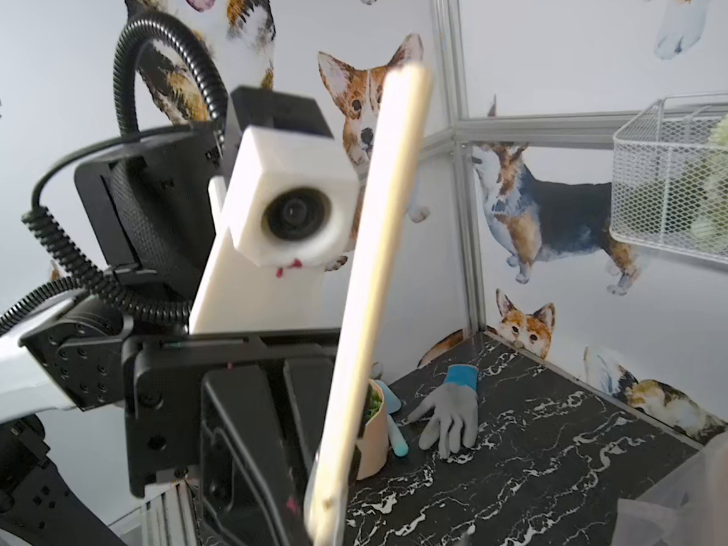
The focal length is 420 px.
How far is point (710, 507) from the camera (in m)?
0.315
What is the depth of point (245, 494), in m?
0.150
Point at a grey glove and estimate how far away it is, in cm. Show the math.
Pixel: (451, 401)
Endpoints: (430, 392), (476, 432)
Apparent size = sqrt((476 - 430)^2 + (432 - 392)^2) = 61 px
Real size: about 11.2 cm
Distance = focal length * real size / apparent size = 420 * 11.2 / 61 = 77.1 cm
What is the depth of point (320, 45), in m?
0.668
